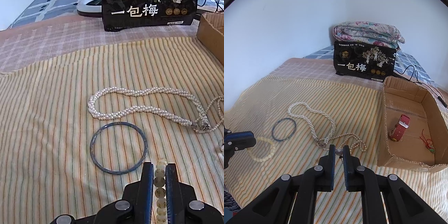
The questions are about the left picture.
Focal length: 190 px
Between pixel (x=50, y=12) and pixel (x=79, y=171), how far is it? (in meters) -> Best guess: 0.649 m.
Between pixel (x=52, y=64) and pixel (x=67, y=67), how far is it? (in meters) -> Best guess: 0.040 m.
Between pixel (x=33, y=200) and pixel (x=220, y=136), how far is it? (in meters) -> Best guess: 0.249 m.
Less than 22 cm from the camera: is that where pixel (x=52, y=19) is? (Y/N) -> N
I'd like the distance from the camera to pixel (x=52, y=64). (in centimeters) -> Somewhere near 35.0 cm.
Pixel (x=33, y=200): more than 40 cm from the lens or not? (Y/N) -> N
